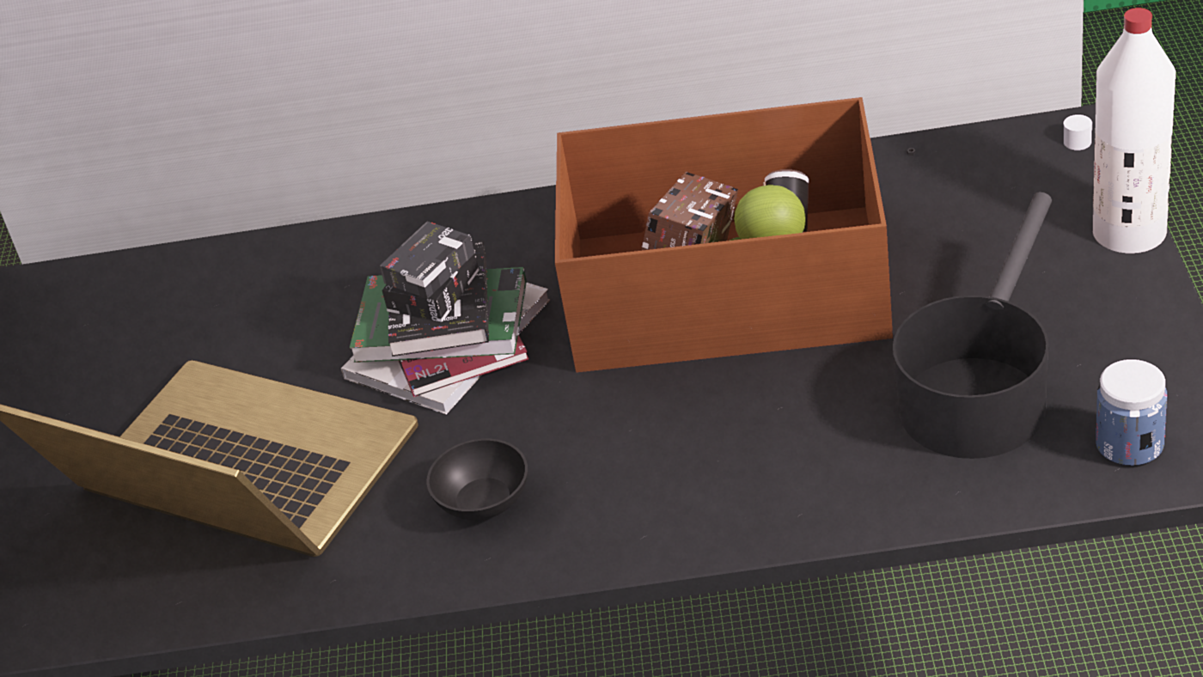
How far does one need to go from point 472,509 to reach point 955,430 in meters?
0.545

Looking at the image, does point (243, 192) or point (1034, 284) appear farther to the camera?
point (243, 192)

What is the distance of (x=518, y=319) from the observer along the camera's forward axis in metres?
2.501

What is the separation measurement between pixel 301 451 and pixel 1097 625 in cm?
128.0

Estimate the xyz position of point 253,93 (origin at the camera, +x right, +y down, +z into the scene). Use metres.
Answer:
(-0.487, -0.343, 2.862)

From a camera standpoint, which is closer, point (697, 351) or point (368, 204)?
point (697, 351)

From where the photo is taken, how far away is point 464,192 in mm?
2997

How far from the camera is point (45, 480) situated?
2445mm

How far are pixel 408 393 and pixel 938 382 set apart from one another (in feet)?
2.060

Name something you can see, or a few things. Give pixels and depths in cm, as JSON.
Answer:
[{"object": "cylinder", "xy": [1077, 132], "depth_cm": 263.9}]

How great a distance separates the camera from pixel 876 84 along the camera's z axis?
114.95 inches

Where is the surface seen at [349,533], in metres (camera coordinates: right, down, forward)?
(-0.284, 0.220, 2.307)

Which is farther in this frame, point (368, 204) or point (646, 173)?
point (368, 204)

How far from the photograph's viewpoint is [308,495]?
2.345 m

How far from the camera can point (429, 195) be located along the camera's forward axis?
299.5cm

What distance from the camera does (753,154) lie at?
2.566 metres

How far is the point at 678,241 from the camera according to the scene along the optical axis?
7.949 feet

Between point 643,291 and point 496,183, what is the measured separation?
0.664m
